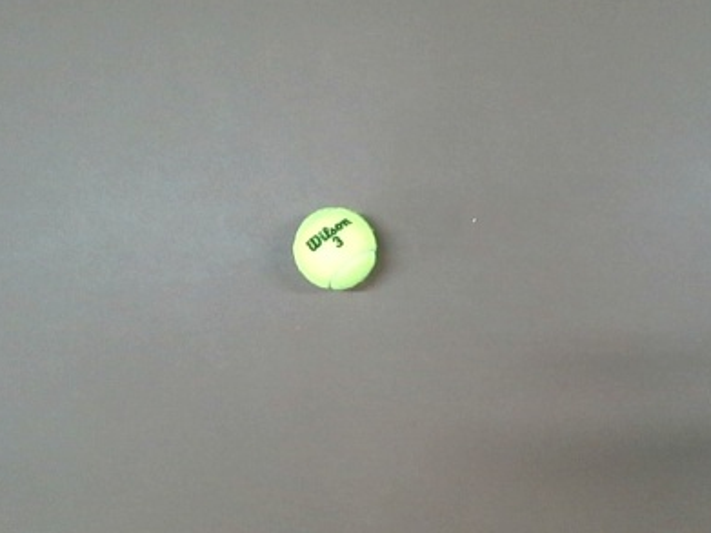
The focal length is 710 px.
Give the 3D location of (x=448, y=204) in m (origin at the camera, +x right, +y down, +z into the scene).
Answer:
(0.083, -0.054, 0.626)

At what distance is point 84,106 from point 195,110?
3.82 inches

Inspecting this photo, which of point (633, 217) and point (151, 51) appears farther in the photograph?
point (151, 51)

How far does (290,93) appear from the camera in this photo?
2.102ft

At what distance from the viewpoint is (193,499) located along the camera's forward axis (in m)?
0.645

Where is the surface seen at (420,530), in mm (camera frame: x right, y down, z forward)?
(60, 242, 624)

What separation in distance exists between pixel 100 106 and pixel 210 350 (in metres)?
0.232

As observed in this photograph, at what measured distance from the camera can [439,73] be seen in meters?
0.629

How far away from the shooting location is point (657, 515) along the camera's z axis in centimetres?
60.4

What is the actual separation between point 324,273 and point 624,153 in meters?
0.284

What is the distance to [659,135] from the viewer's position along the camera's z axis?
610 millimetres

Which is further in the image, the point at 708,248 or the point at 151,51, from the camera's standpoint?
the point at 151,51

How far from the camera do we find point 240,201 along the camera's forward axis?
64.4 cm

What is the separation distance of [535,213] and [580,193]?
0.144ft

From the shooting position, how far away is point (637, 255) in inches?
24.02

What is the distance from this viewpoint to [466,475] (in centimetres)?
62.1

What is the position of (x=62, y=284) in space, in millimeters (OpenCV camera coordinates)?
(-259, 18, 658)

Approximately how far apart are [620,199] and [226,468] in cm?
43.0

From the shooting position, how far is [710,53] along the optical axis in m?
0.607

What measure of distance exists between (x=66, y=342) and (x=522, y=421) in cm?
41.7
